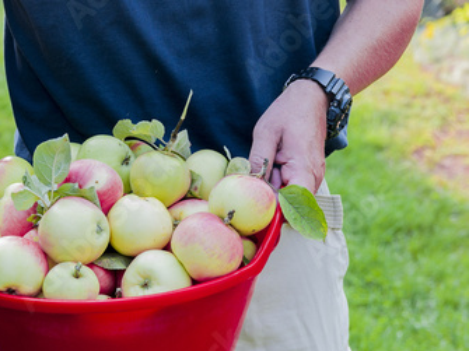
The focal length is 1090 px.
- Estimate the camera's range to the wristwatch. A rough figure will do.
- 1.2 metres
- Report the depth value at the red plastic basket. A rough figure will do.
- 1.0 metres
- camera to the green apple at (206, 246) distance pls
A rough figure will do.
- 1.1 metres
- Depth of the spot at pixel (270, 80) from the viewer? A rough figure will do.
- 1.3 metres
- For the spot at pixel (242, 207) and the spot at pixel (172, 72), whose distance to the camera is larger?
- The spot at pixel (172, 72)
